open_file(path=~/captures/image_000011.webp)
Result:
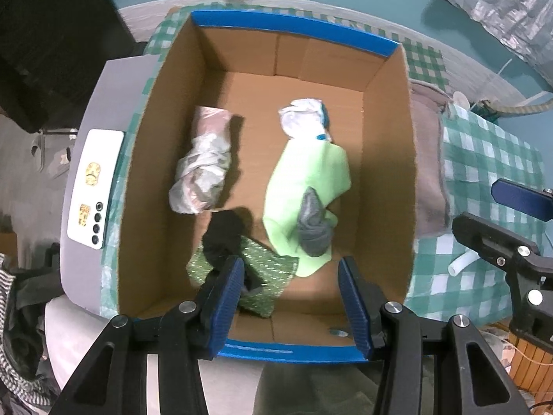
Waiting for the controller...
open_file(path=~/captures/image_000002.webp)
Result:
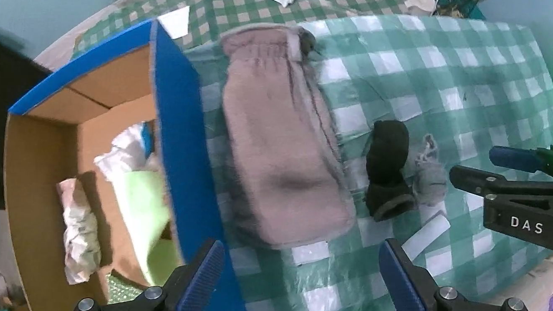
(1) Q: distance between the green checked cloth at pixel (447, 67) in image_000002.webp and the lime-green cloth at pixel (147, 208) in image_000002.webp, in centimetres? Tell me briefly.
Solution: That's roughly 36.8 centimetres.
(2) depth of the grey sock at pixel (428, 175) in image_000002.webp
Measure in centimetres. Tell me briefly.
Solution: Looks like 21.9 centimetres.
